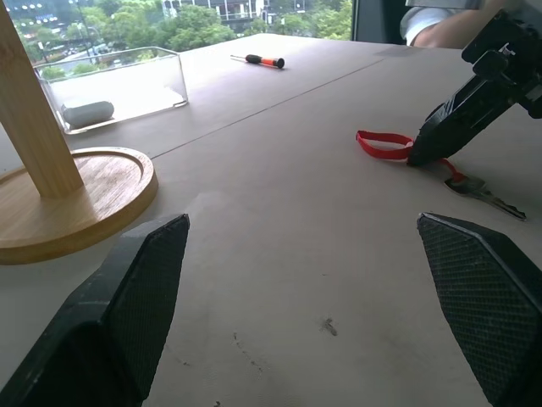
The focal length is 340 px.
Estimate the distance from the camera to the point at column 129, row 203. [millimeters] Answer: 215 millimeters.
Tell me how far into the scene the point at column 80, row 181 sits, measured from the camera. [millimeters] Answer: 237 millimeters.
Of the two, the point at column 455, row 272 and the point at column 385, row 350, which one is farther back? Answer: The point at column 385, row 350.
